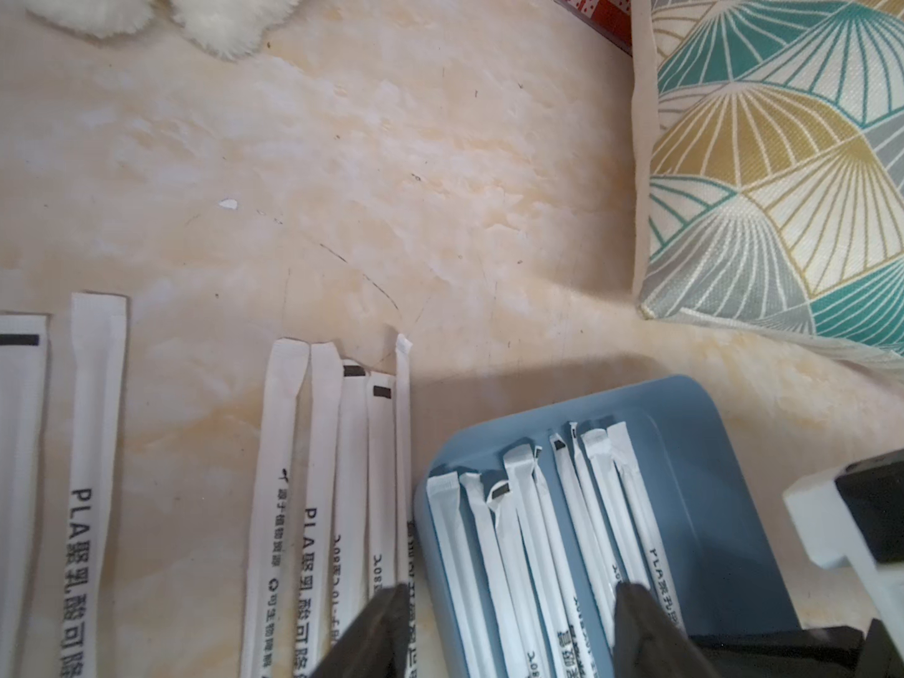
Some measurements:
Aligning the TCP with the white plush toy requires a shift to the left.
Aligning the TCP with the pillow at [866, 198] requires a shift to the right.
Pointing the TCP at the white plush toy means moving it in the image up.
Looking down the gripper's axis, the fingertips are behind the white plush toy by 0.190 m.
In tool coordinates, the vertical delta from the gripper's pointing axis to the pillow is 0.065 m up.
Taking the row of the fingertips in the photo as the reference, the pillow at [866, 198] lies above it.
